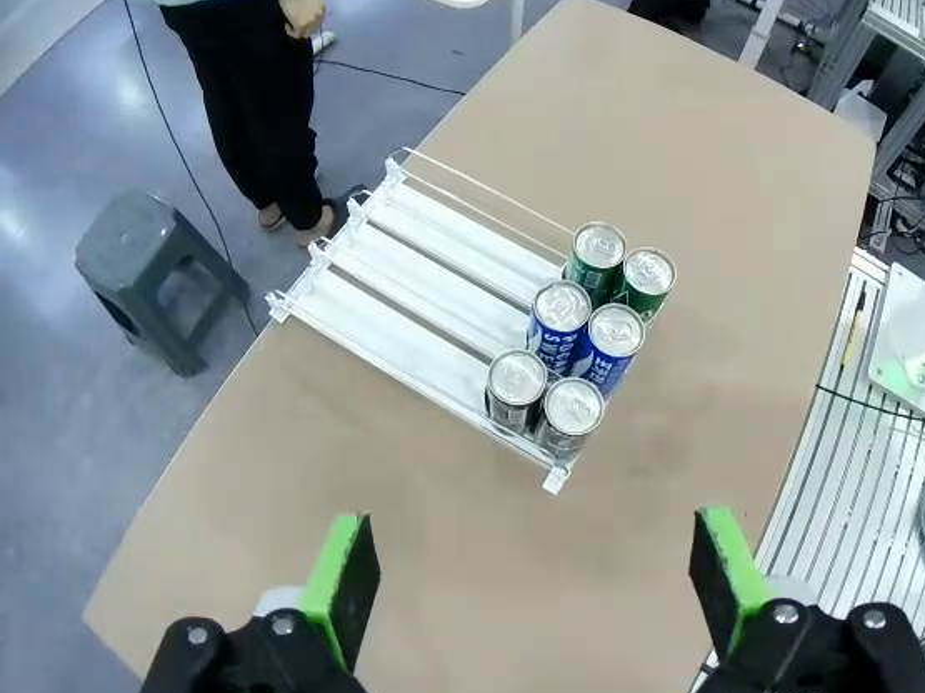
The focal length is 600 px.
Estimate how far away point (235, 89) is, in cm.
109.4
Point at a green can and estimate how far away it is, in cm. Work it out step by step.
Location: (650, 272)
Edges: (623, 268), (667, 294)
Size in the image = √((667 - 623)² + (294 - 268)²) = 51 px
Actual size ≈ 4.8 cm
Depth = focal length × actual size / size in the image = 600 × 4.8 / 51 = 56.5 cm
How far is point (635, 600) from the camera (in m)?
0.564
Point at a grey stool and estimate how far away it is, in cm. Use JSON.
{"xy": [139, 242], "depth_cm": 119.6}
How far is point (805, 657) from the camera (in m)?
0.089
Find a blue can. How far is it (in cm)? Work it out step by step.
Location: (612, 337)
Edges: (585, 332), (630, 360)
Size in the image = √((630 - 585)² + (360 - 332)²) = 53 px
Actual size ≈ 4.7 cm
Depth = focal length × actual size / size in the image = 600 × 4.7 / 53 = 53.2 cm
